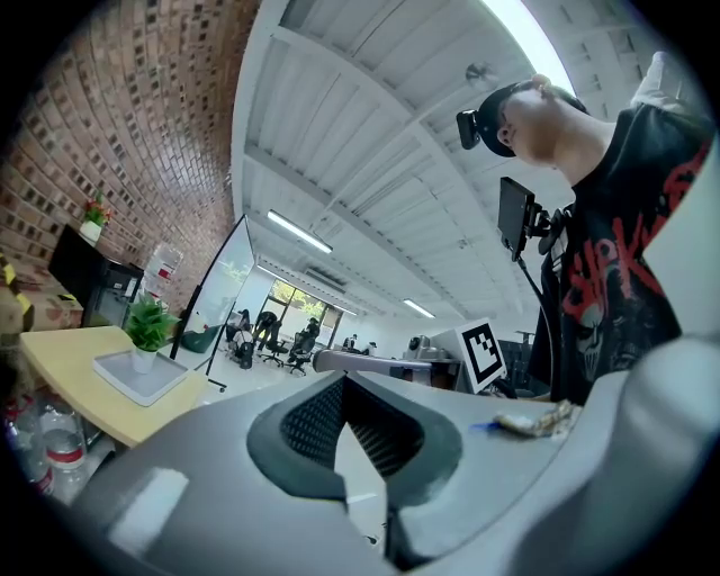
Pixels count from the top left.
depth of the point at (x=224, y=246) ... 0.93 meters
camera range to the point at (x=399, y=312) ... 4.78 meters
the point at (x=397, y=185) z-depth ... 1.77 meters
the point at (x=387, y=232) distance from viewpoint ... 2.57 meters
the point at (x=505, y=268) depth estimate ... 2.22 meters
Euclidean distance the point at (x=397, y=185) to the point at (x=399, y=312) ... 3.64 meters
distance from the point at (x=387, y=232) to the point at (x=505, y=268) ... 1.99 meters
